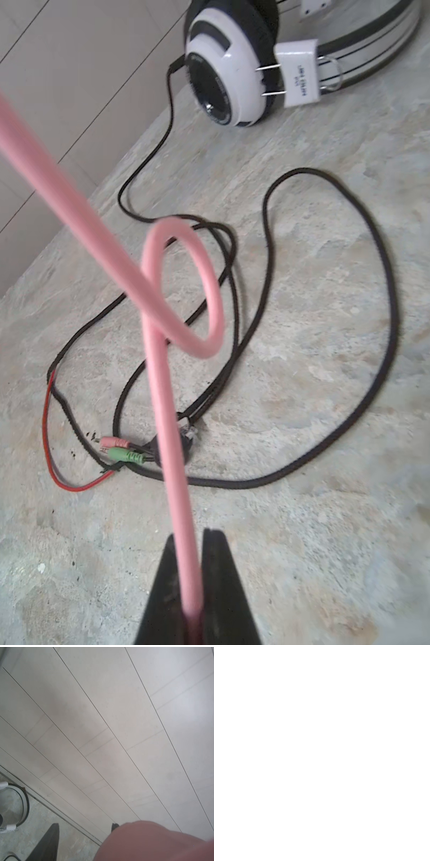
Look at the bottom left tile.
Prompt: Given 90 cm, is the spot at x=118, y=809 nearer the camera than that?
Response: yes

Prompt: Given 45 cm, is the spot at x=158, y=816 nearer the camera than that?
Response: no

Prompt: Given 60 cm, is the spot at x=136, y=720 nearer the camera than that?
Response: yes

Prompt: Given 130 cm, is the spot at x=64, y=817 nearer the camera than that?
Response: yes

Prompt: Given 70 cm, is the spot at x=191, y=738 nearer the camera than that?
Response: yes

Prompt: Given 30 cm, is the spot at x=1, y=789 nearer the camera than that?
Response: no

